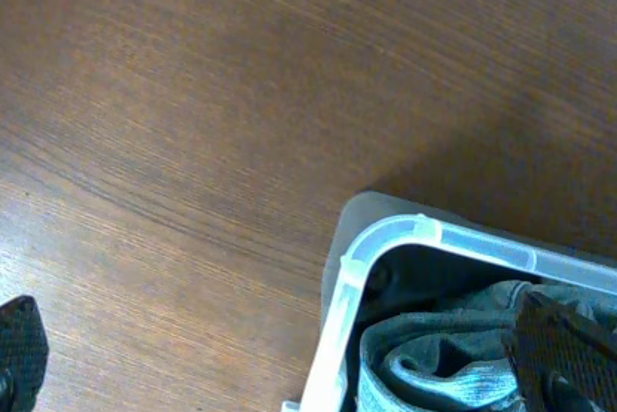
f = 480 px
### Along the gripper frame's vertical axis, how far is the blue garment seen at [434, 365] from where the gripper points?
10.6 centimeters down

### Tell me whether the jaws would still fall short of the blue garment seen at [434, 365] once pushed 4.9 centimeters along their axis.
Yes

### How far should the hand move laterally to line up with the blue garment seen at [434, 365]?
6.7 centimeters to the right

